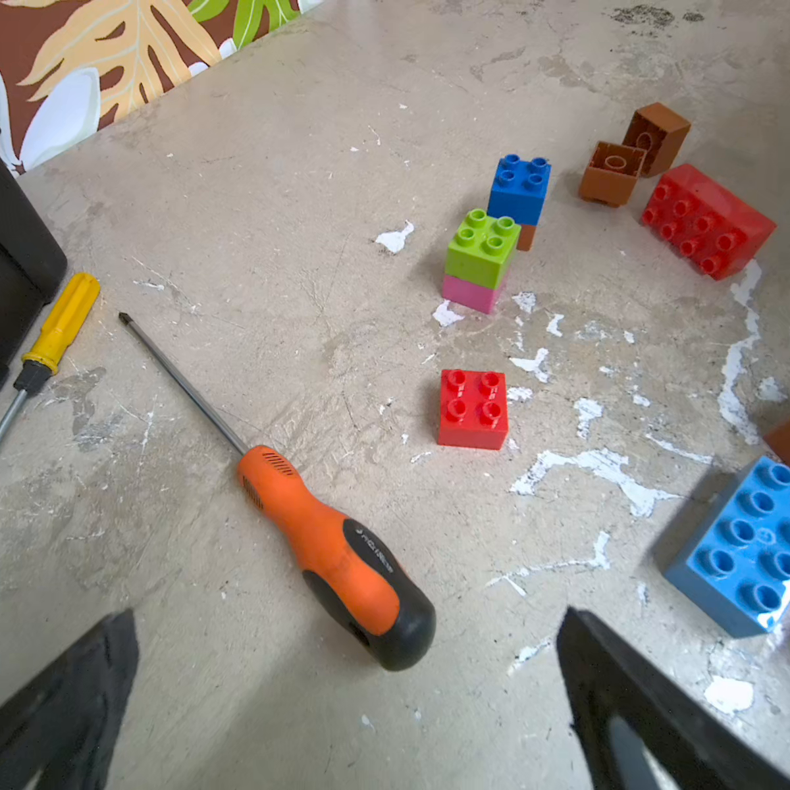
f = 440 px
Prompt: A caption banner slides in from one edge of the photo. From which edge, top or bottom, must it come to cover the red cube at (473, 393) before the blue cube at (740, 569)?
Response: top

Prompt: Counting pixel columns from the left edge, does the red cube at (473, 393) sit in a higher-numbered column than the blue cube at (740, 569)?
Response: no

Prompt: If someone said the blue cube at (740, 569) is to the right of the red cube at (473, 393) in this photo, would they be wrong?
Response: no

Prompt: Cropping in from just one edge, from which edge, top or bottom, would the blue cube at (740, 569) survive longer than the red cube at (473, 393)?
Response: top

